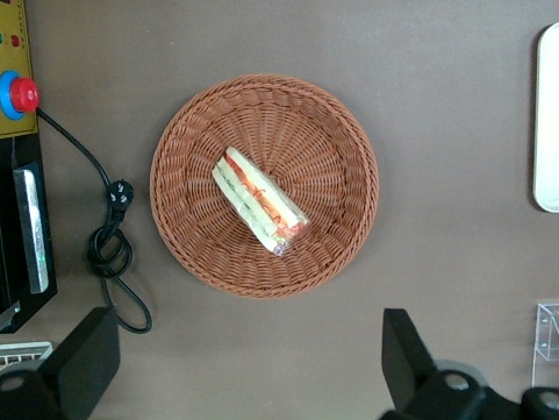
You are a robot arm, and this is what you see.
Does the basket at (x=192, y=246) come in wider than 60 cm?
a) Yes
b) No
Answer:
b
Using the wrist camera's axes, express the position of the basket at (x=192, y=246) relative to the sandwich at (x=260, y=201) as left/right, up/down and forward/back distances.
a) left by 10 cm, then down by 6 cm, then forward by 7 cm
b) right by 10 cm, then up by 6 cm, then forward by 7 cm
c) left by 10 cm, then up by 6 cm, then forward by 7 cm
d) right by 10 cm, then down by 6 cm, then forward by 7 cm
Answer:
a
